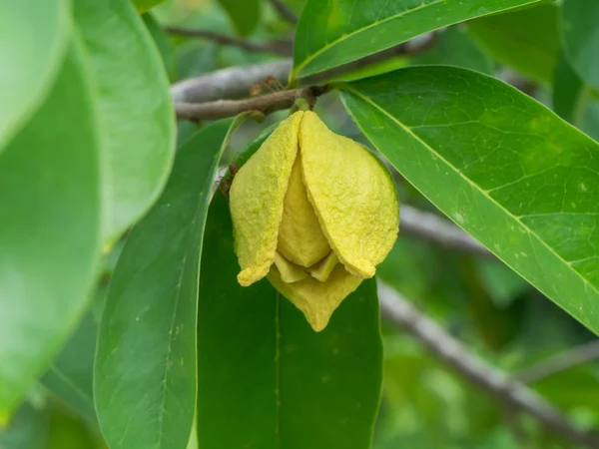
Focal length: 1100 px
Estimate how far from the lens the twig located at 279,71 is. approximately 237 millimeters
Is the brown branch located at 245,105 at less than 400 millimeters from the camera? yep
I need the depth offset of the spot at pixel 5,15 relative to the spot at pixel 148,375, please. approximately -47 millimeters
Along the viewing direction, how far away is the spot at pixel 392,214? approximately 161 millimeters
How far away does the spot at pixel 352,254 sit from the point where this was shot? approximately 155 millimeters
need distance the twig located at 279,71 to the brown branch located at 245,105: approximately 61 millimeters
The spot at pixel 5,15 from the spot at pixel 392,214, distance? approximately 66 millimeters
